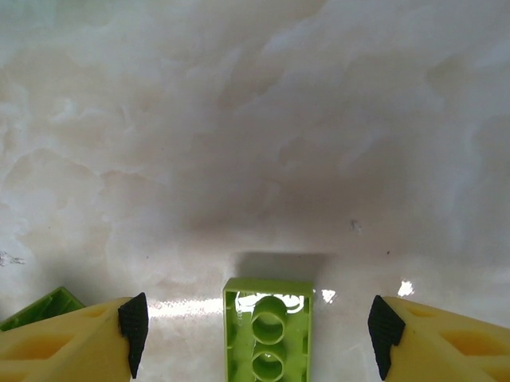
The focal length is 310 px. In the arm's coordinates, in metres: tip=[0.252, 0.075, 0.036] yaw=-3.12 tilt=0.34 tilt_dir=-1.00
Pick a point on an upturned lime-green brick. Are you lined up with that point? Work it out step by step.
Upturned lime-green brick: at (268, 334)
Where the gripper would land: (266, 283)
Error right in the picture ≈ 0.002 m
Error up in the picture ≈ -0.020 m
Picture right, in the arm's axes = (cos(yaw), sin(yaw)) = (cos(-3.12), sin(-3.12)) = (-1.000, -0.022)
Picture up, in the arm's axes = (-sin(yaw), cos(yaw)) = (0.022, -1.000)
Move = error right × picture right + error up × picture up = 0.002 × (-1.000, -0.022) + (-0.020) × (0.022, -1.000) = (-0.002, 0.020) m
Goal = tip + move = (0.252, 0.075) + (-0.002, 0.020) = (0.250, 0.095) m
Length of the move = √((-0.002)² + 0.020²) = 0.02010 m
Lined up (within 0.02 m)? 0.02010 ≥ 0.02, so no
